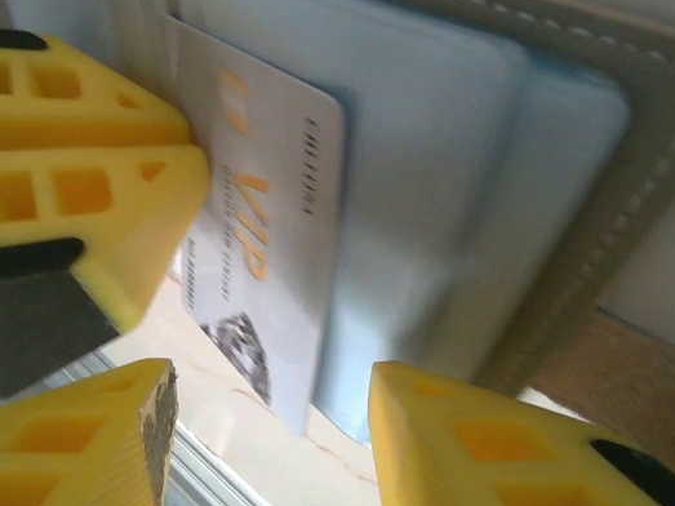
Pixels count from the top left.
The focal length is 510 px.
(1) Move the end effector until it points at the pale whitish credit card at (261, 243) — how far in each direction, sideways and vertical in centimetres?
Solution: left by 0.3 and up by 1.5
(2) Approach-axis distance from fingertips to the pale whitish credit card at (261, 243), please. Give it in centimetres. Just the number.
Solution: 2.4
